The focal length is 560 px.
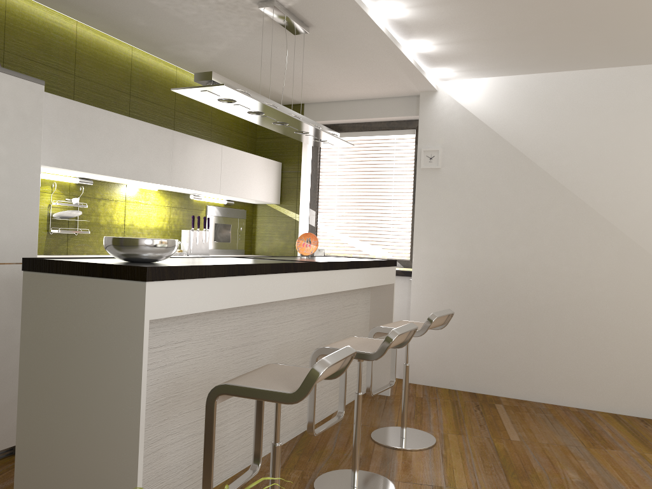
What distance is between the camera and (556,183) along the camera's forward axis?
4677 millimetres

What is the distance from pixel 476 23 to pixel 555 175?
62.1 inches

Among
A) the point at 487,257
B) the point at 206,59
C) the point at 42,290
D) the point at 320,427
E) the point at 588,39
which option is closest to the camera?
the point at 42,290

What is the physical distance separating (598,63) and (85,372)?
14.0 ft

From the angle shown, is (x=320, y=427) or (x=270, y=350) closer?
(x=320, y=427)

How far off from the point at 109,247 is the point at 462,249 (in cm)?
338

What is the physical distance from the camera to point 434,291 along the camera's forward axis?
5092mm

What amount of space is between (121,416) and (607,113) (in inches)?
166

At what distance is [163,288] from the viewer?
2.12 meters

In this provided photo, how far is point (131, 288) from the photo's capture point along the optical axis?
81.5 inches

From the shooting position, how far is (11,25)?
3463 mm

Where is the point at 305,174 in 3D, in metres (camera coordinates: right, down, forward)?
(-0.22, -0.73, 5.89)

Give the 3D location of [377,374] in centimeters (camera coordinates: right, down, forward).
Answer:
(44, 109, 474)

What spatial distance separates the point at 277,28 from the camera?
378cm

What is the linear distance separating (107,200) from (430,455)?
9.46ft

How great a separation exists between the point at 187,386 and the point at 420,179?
3.22m

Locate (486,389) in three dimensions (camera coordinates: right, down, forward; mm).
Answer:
(1386, 1254, 4889)

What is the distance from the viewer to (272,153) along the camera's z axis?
5952 millimetres

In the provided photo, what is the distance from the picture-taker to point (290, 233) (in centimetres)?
585

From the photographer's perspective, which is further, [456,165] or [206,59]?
[456,165]

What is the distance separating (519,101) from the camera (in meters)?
4.81

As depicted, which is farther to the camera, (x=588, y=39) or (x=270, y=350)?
(x=588, y=39)

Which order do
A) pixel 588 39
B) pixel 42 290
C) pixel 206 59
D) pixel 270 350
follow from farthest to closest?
pixel 206 59 > pixel 588 39 > pixel 270 350 > pixel 42 290
